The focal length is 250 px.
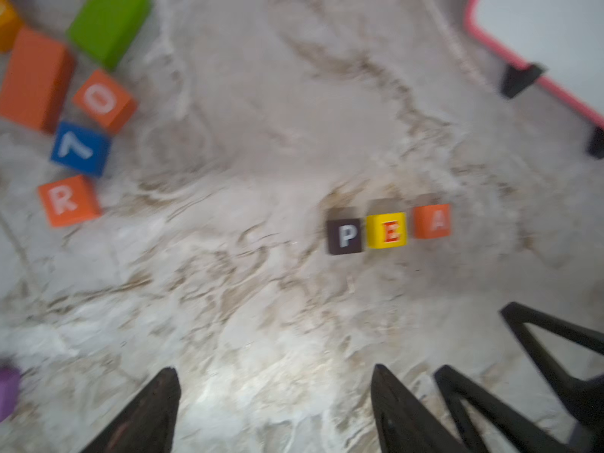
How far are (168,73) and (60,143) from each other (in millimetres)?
94

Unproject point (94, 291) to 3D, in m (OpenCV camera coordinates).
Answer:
(-0.166, 0.049, 0.185)

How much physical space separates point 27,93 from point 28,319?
0.510 ft

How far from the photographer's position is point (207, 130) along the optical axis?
0.210 m

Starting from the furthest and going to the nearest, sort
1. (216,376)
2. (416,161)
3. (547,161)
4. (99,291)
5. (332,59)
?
(547,161) → (416,161) → (332,59) → (216,376) → (99,291)

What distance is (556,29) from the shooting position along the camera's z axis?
0.253 metres

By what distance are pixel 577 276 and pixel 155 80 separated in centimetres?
48.5

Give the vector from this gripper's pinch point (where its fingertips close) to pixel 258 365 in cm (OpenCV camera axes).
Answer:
(-3.0, 6.4, 13.1)

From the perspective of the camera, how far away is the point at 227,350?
21.6 centimetres

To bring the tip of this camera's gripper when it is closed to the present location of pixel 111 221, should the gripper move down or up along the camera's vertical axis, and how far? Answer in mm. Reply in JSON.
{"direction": "up", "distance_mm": 57}

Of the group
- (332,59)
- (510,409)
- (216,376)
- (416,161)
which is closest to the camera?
(510,409)

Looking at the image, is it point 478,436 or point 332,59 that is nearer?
point 478,436

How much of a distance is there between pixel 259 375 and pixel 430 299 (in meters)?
0.185

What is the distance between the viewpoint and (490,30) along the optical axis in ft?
0.848

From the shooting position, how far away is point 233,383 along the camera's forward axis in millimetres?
217

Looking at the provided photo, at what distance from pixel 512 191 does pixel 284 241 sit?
10.15 inches

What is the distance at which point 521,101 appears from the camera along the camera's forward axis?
0.998ft

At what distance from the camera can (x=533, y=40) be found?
26.0 centimetres

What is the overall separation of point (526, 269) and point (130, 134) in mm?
418

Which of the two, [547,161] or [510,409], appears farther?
[547,161]

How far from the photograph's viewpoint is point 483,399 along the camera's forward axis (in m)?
0.141

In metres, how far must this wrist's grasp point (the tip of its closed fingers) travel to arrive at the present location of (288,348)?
0.148

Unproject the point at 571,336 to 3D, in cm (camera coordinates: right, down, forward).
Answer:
(17.7, 6.8, 18.7)

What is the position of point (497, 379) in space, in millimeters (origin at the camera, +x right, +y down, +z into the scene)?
(214, 159, 301)

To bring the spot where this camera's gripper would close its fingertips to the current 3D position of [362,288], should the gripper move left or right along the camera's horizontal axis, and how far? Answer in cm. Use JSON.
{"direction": "right", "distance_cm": 6.7}

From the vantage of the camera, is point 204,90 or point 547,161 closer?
point 204,90

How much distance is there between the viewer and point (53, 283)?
177mm
